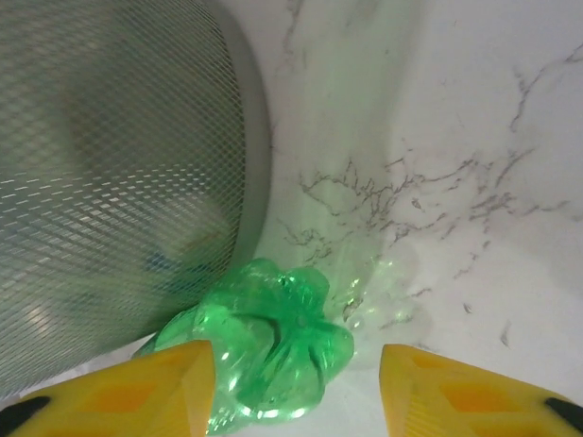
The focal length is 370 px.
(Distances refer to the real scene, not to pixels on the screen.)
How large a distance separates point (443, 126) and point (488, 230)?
0.039m

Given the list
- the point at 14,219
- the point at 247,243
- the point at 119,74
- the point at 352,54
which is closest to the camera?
the point at 14,219

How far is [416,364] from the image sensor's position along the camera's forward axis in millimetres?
77

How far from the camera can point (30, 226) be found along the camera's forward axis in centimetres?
11.0

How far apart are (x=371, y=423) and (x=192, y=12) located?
7.89 inches

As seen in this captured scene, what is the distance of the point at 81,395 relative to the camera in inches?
2.56

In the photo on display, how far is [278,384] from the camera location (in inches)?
5.14

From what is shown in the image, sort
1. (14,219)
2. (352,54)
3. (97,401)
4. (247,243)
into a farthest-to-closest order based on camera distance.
(247,243) > (352,54) > (14,219) > (97,401)

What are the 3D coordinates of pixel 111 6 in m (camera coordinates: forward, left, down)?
(0.132, 0.064, -0.076)

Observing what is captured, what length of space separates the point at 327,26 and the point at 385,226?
0.286ft

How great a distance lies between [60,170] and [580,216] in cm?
15.5

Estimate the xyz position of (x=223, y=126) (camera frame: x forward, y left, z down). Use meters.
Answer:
(0.164, 0.030, -0.040)

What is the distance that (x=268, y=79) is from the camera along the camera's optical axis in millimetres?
180

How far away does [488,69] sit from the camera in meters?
0.117

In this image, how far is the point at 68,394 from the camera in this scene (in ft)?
0.213

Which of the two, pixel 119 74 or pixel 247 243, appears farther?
pixel 247 243

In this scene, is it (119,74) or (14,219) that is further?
(119,74)

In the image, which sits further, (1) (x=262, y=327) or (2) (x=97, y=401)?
(1) (x=262, y=327)

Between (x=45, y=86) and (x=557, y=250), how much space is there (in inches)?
6.30

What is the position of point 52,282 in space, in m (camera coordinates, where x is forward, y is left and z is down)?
(0.123, 0.079, 0.021)

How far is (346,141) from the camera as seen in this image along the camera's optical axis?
15.5cm

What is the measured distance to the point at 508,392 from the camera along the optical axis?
0.065 meters

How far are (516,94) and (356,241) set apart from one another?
77 mm
